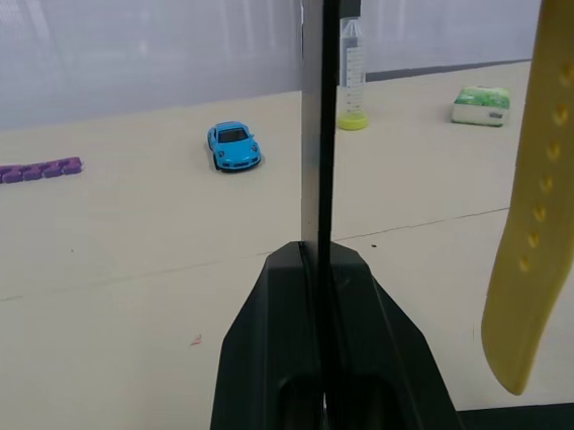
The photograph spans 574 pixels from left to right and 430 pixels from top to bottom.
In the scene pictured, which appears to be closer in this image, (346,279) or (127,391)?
(346,279)

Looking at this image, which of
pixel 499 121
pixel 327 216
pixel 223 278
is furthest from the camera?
pixel 499 121

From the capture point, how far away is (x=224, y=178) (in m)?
0.37

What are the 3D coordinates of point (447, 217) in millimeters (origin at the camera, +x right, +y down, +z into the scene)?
(115, 2, 286)

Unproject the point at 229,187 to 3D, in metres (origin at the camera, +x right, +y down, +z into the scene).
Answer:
(-0.052, -0.025, 0.353)

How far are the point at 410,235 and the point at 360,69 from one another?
0.808 ft

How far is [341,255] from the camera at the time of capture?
0.08 m

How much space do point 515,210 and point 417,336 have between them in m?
0.05

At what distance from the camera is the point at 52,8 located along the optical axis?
0.66 metres

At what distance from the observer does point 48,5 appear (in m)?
0.66

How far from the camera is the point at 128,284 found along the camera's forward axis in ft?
0.81

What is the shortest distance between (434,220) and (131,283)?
211 millimetres

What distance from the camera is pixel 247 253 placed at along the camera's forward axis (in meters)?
0.27

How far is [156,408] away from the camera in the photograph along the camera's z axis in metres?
0.17

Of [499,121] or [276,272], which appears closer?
[276,272]

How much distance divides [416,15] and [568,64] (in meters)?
0.85

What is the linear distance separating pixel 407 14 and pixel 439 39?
9.2 cm

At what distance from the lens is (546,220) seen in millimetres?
79

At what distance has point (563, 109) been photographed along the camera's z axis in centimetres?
8.5

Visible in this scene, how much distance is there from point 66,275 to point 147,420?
0.14 meters

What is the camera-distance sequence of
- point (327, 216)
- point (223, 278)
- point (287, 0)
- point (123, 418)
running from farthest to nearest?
point (287, 0), point (223, 278), point (123, 418), point (327, 216)

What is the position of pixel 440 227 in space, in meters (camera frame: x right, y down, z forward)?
(0.106, 0.009, 0.275)

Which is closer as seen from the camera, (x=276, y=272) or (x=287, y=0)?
(x=276, y=272)
